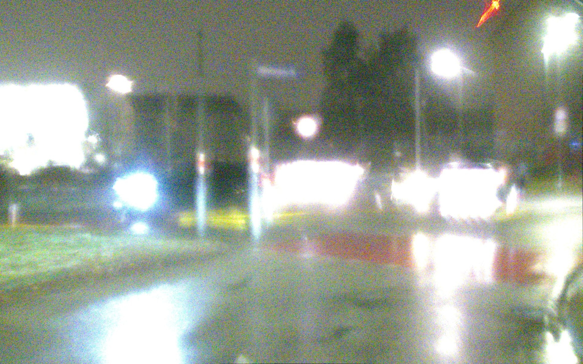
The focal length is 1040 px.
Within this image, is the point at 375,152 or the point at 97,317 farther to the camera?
the point at 375,152

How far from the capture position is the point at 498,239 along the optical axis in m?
28.9

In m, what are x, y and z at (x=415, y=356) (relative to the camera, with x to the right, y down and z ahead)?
(1.00, 1.40, 8.22)

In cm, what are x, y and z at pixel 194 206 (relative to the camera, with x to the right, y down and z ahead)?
(-259, 77, 2824)

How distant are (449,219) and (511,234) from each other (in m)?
1.83

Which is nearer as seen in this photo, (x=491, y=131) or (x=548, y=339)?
(x=548, y=339)

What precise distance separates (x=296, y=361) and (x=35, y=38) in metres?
6.60

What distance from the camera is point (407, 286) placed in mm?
12716

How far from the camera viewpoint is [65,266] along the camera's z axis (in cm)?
1344

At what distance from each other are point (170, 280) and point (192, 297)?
1.66m

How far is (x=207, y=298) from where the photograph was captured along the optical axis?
11.6m

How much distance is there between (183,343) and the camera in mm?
8929

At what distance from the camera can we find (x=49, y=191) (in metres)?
33.7

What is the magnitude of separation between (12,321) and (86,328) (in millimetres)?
756

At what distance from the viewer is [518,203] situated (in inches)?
1161

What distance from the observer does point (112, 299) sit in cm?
1168

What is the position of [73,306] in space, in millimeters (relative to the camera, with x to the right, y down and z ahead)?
(-2286, 1350, 11020)

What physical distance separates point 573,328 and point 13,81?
742 cm

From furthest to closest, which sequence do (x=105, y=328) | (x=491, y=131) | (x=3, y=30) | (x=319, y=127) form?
(x=319, y=127), (x=491, y=131), (x=3, y=30), (x=105, y=328)

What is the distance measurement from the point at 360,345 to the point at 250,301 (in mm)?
2721

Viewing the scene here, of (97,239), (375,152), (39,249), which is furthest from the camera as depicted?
(375,152)

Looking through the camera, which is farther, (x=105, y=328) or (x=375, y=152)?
(x=375, y=152)

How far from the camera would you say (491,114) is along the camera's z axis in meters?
29.2
